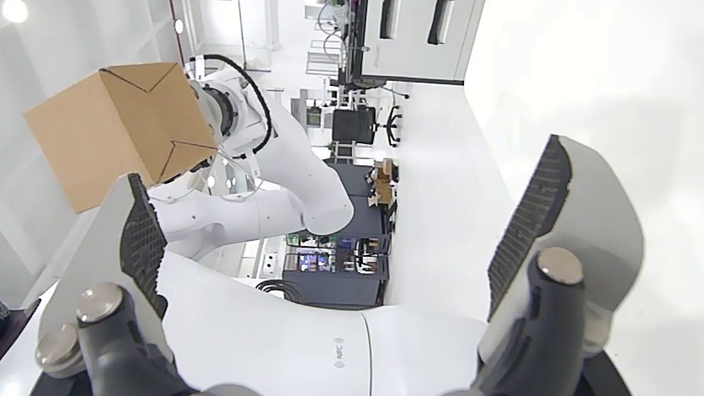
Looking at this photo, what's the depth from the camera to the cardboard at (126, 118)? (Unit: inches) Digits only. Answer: 10.4
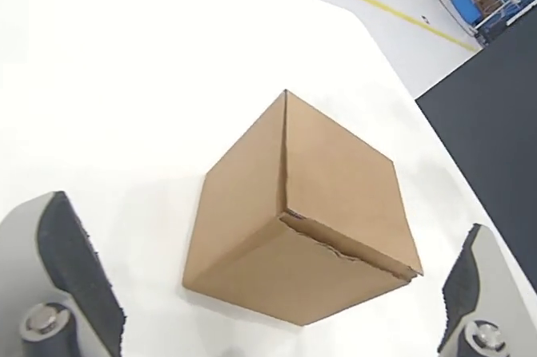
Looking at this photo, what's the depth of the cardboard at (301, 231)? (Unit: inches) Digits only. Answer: 5.9
